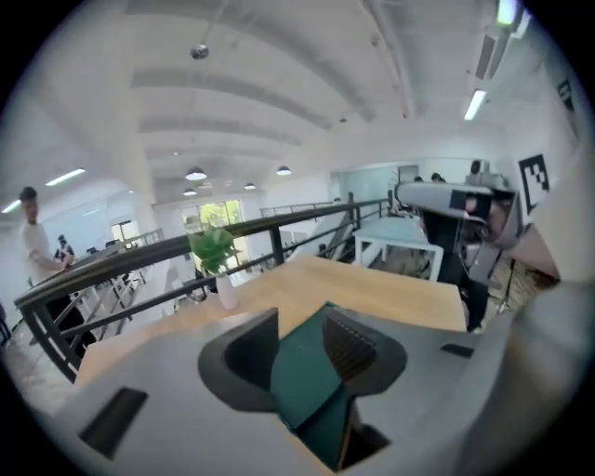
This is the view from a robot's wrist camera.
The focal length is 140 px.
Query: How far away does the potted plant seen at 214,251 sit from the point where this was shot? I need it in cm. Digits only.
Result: 32
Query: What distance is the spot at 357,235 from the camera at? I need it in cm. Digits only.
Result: 132
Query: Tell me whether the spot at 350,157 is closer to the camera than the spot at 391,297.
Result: no
